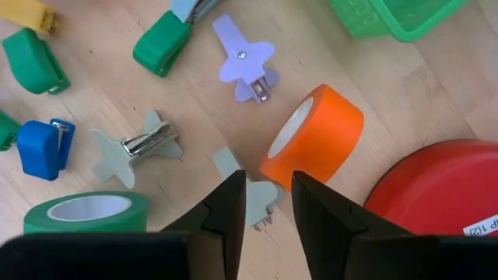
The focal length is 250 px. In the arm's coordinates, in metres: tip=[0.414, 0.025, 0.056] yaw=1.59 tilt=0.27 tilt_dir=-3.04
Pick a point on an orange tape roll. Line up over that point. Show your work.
Orange tape roll: at (317, 138)
Going straight down, the gripper lands at: (269, 171)
Gap right in the picture ≈ 0.021 m
Gap up in the picture ≈ 0.019 m
Picture right, in the arm's axes = (cos(yaw), sin(yaw)) = (cos(1.59), sin(1.59)) = (-0.019, 1.000)
Picture up, in the arm's axes = (-sin(yaw), cos(yaw)) = (-1.000, -0.019)
Move = gap right × picture right + gap up × picture up = 0.021 × (-0.019, 1.000) + 0.019 × (-1.000, -0.019) = (-0.019, 0.021) m
Target = tip + move = (0.414, 0.025) + (-0.019, 0.021) = (0.395, 0.046) m
Distance to move = √((-0.019)² + 0.021²) = 0.028 m
Already lined up (within 0.02 m)? 0.028 ≥ 0.02, so no
